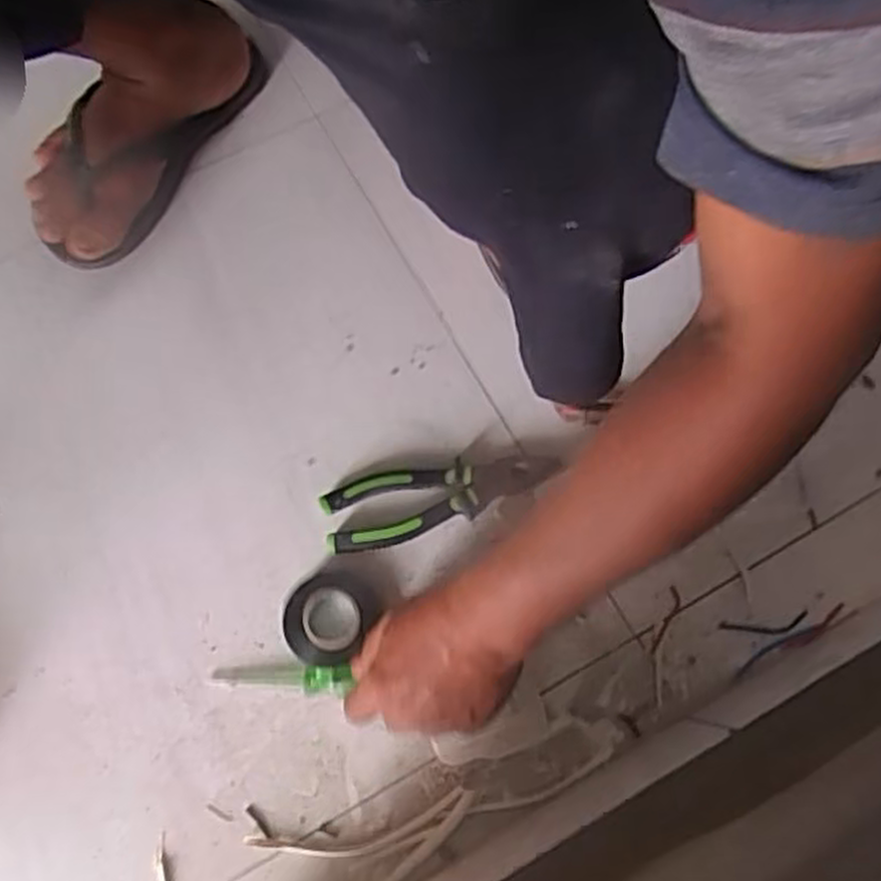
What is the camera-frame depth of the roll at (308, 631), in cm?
56.6
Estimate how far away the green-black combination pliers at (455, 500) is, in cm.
59.0
